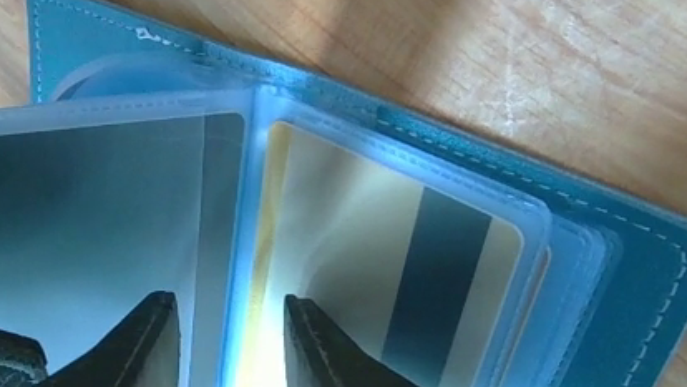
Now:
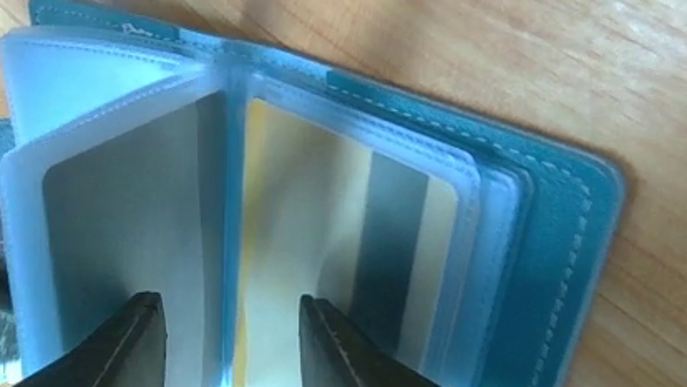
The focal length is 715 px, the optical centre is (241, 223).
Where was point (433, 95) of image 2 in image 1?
[503, 141]
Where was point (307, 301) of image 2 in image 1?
on the gripper
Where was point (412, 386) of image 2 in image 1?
on the gripper
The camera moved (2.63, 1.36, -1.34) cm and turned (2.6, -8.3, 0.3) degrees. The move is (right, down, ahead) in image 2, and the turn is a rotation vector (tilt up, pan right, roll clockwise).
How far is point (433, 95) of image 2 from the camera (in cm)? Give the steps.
Same point in image 1: (503, 141)
Lens distortion: small
Corrected for the turn = (503, 141) rotated by (-2.6, 8.3, -0.3) degrees = (626, 168)
Disparity in x = 626 − 433 = 193 px
Pixels from centre = 626 − 241 = 385 px
Depth = (focal length × move right − pixels from centre × move ahead) ÷ disparity = (715 × 2.63 − 385 × (-1.34)) ÷ 193 = (1880.45 − (-515.9)) ÷ 193 = 2396.35 ÷ 193 = 12.4 cm
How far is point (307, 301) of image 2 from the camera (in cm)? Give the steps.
Same point in image 1: it moves with the camera, so can't triangulate
Estimated depth ≈ 14.0 cm
